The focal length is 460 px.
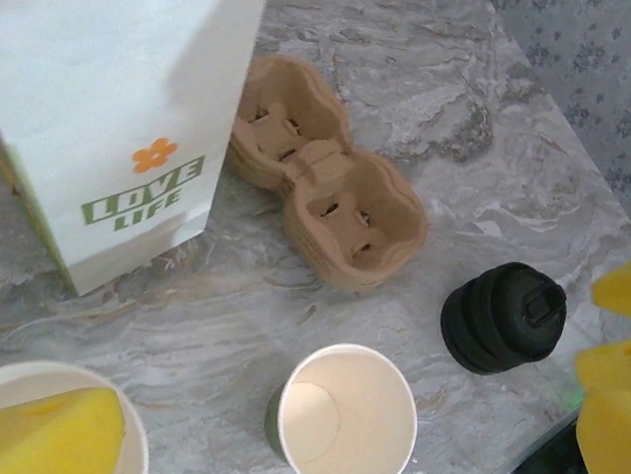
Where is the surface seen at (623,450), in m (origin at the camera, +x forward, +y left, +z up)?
(0.076, -0.054, -0.037)

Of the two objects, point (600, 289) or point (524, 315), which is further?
point (524, 315)

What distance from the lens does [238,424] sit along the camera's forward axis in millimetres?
354

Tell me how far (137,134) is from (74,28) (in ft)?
0.236

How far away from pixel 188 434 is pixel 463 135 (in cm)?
43.2

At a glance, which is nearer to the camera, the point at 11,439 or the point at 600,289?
the point at 11,439

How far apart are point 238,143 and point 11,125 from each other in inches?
7.94

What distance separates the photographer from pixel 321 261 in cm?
35.4

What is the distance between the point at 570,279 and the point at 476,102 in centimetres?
24.6

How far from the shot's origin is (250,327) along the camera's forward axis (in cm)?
38.4

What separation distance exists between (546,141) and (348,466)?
0.485 meters

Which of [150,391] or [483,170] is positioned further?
[483,170]

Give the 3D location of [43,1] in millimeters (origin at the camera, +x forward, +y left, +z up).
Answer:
(135, 77, 67)

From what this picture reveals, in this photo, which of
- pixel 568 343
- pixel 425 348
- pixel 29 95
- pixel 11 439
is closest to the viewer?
pixel 11 439

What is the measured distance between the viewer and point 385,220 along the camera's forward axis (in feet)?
1.334

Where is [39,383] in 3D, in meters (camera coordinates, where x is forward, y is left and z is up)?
(0.201, 0.118, -0.062)

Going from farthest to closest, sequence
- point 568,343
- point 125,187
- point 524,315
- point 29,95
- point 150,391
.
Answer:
point 568,343, point 524,315, point 150,391, point 125,187, point 29,95

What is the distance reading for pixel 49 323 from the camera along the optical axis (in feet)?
1.125

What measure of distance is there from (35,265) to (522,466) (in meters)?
0.448

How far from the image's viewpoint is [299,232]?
0.359 meters

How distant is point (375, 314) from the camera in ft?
1.385

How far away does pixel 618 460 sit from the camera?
0.253 ft

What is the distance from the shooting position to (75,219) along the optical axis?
25.2cm
